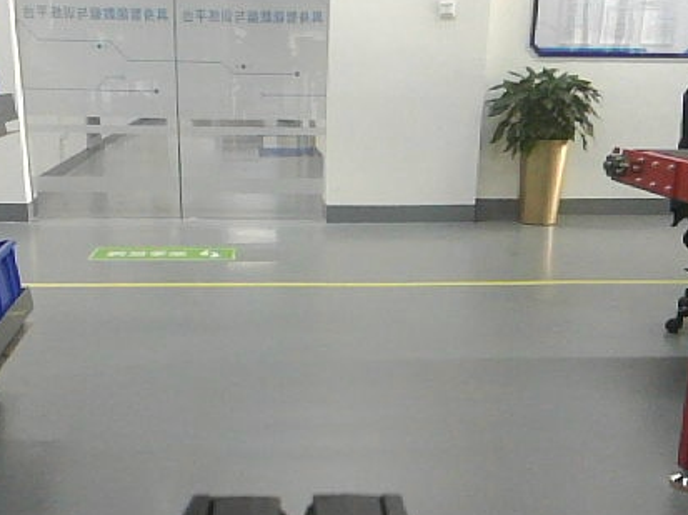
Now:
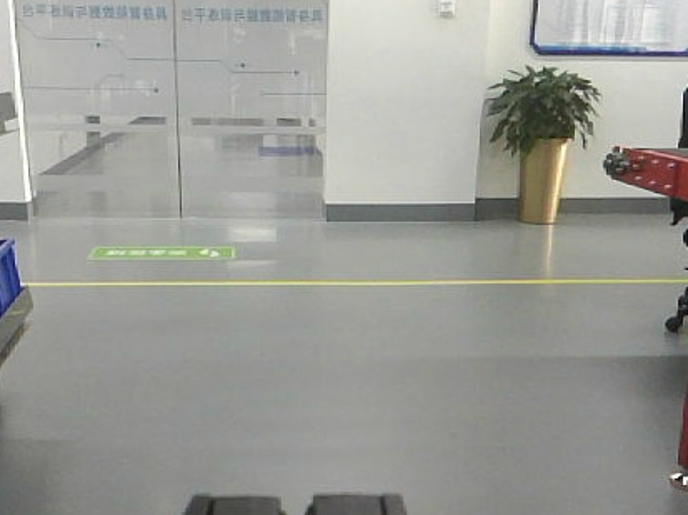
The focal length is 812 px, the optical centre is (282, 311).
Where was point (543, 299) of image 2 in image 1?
[544, 300]
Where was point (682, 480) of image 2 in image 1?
[681, 481]
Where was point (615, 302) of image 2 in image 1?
[615, 303]
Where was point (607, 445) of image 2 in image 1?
[607, 446]
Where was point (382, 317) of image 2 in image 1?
[382, 318]
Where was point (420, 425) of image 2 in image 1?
[420, 426]
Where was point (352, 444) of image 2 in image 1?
[352, 445]
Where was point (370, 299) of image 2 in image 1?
[370, 300]
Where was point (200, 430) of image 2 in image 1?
[201, 431]
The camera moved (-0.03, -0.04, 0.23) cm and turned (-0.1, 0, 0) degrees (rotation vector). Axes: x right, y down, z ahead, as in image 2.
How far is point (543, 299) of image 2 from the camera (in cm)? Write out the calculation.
Match in image 1: (544, 300)
Lens distortion: small
Without the rotation = (544, 300) rotated by (0.1, 0, 0) degrees = (544, 299)
Parallax in x = 544 - 543 = 1 px, too small to triangulate
Depth by eye ≈ 348.3 cm
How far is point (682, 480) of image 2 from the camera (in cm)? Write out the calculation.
Match in image 1: (681, 481)
Lens distortion: small
Without the rotation = (681, 481) rotated by (0.1, 0, 0) degrees = (681, 480)
Parallax in x = 681 - 682 = -1 px, too small to triangulate
Depth by eye ≈ 197.2 cm
